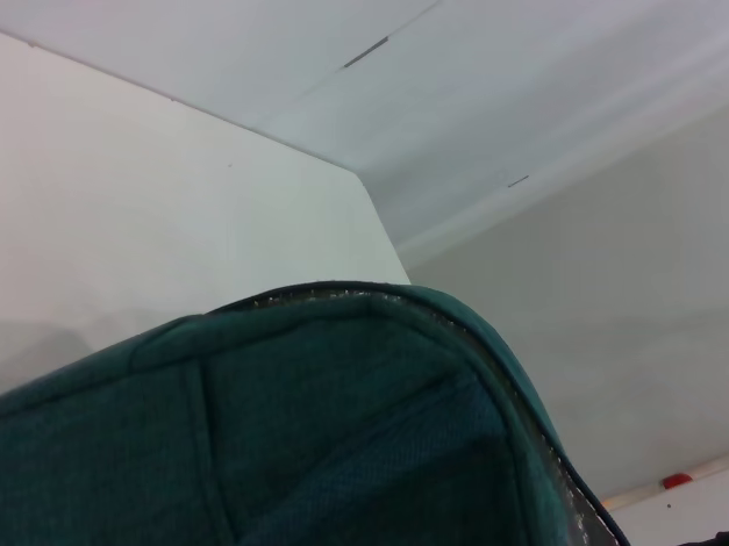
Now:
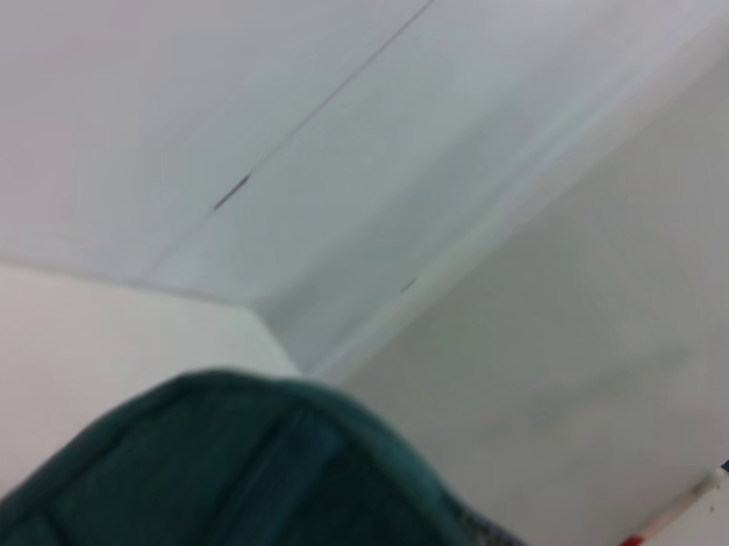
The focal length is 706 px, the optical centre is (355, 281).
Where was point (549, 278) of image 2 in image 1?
[671, 202]
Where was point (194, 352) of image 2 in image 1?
[297, 210]
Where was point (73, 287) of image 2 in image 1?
[193, 121]
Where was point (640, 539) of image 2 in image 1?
[687, 478]
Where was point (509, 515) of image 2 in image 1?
[561, 425]
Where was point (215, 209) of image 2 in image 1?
[347, 66]
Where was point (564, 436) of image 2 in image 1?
[639, 364]
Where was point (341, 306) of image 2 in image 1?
[446, 188]
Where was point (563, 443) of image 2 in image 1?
[636, 371]
